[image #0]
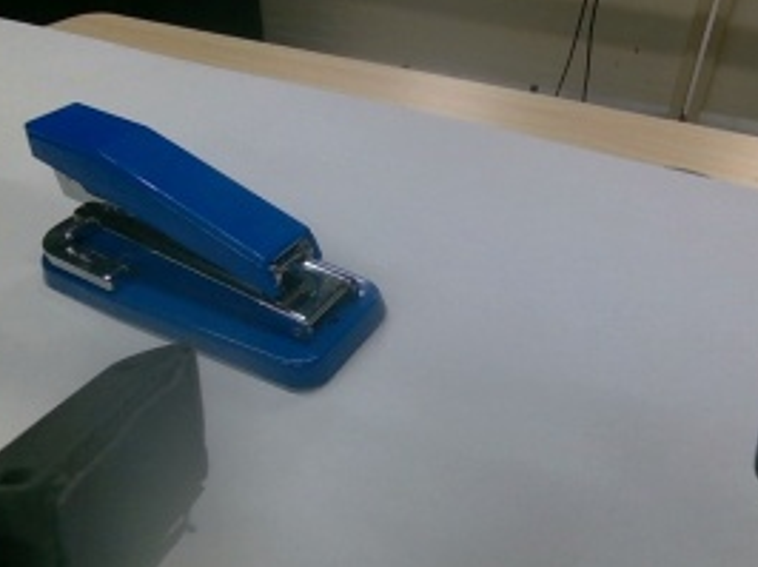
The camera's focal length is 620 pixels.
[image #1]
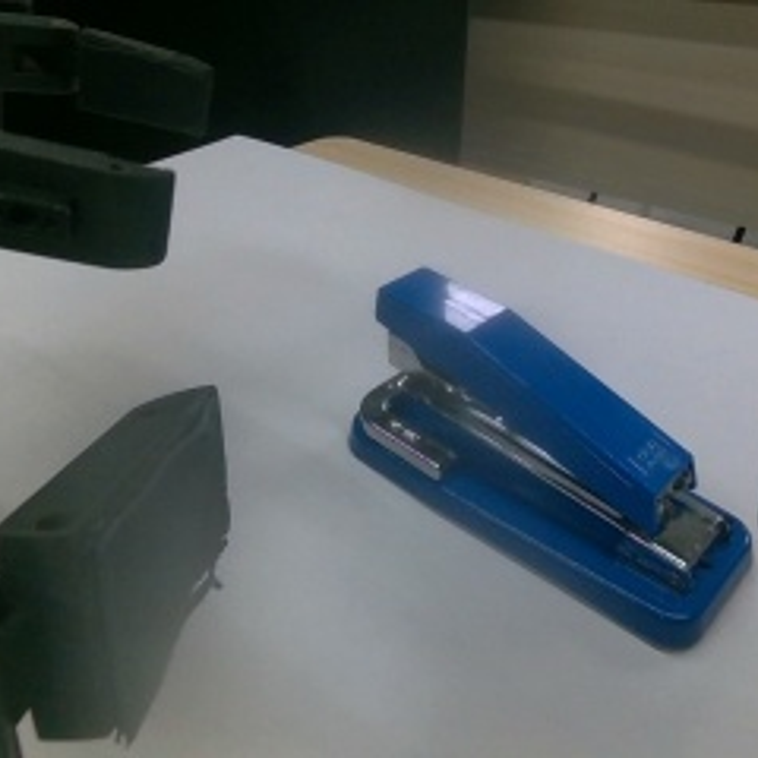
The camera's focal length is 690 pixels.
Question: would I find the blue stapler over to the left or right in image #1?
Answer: right

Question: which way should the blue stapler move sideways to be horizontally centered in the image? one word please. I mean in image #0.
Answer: right

